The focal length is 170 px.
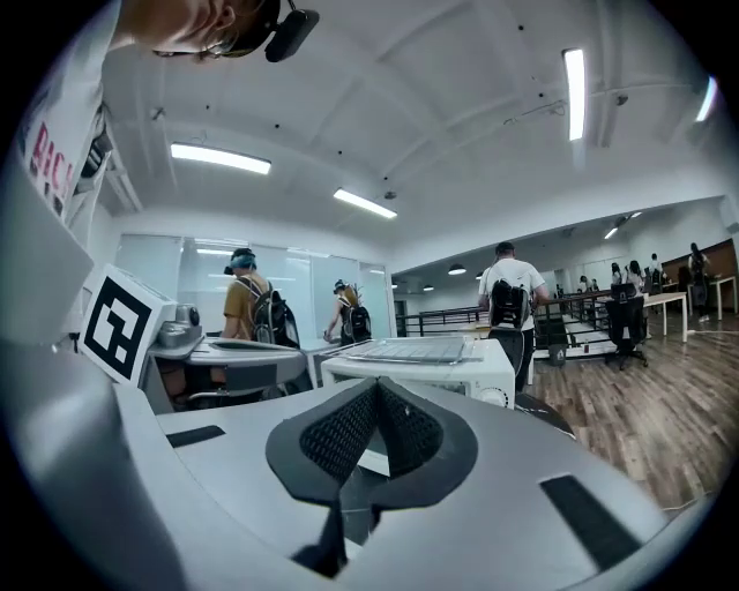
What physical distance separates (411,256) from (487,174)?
7.838ft

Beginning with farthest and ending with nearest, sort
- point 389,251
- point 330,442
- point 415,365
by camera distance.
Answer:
point 389,251 > point 415,365 > point 330,442

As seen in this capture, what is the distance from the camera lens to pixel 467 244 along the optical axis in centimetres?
316.1

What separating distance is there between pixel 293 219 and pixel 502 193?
406.6 centimetres

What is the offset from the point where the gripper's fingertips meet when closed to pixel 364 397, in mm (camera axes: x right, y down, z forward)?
(0, 3, -18)

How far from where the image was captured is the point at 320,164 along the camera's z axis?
2486 millimetres

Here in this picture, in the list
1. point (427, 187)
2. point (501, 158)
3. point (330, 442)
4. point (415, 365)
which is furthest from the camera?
point (427, 187)

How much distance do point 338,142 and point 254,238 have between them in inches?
85.69

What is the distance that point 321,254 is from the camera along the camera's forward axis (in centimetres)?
347.7

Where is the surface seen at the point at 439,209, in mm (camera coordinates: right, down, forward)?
(1386, -1905, 3503)

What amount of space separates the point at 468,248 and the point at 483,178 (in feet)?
4.728

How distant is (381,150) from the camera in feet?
8.153

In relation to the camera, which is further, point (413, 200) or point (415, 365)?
point (413, 200)

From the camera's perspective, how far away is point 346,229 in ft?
13.012

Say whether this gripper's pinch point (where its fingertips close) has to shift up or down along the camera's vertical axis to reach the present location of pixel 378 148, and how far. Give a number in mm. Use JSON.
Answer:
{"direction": "up", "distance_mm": 2532}

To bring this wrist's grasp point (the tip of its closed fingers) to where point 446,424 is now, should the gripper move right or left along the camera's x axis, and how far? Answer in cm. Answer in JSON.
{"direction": "right", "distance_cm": 3.5}

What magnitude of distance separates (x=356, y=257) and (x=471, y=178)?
3.000m

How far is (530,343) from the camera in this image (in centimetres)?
124.5

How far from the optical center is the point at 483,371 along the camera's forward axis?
23.7 centimetres

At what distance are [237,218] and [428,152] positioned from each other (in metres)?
3.633

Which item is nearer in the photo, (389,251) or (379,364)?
(379,364)

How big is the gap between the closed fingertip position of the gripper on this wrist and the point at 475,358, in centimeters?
28.0

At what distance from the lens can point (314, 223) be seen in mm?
3469

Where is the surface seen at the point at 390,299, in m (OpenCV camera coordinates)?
(0.384, 0.095, 4.571)

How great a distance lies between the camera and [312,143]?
2133 mm

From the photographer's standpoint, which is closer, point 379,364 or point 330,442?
point 330,442

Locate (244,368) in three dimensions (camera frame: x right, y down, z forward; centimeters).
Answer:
(-10.1, 5.6, 11.0)
